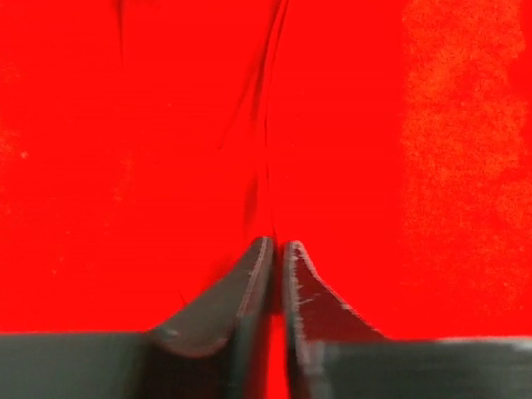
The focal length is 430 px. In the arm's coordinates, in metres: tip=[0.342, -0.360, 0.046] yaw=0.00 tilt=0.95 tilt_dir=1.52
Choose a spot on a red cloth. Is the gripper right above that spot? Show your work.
Red cloth: at (176, 85)
Where the gripper would land: (275, 244)
Offset right in the image ≈ -0.042 m
Offset up in the image ≈ 0.064 m
Image right, in the arm's axes = (cos(yaw), sin(yaw)) = (cos(0.00), sin(0.00)) = (1.000, 0.000)
Image up, in the arm's axes = (-sin(yaw), cos(yaw)) = (0.000, 1.000)
Move = offset right × image right + offset up × image up = -0.042 × (1.000, 0.000) + 0.064 × (0.000, 1.000) = (-0.042, 0.064) m
Goal = tip + move = (0.342, -0.360) + (-0.042, 0.064) = (0.300, -0.296) m
Distance to move = √((-0.042)² + 0.064²) = 0.077 m
Lined up (within 0.02 m)? 0.077 ≥ 0.02, so no
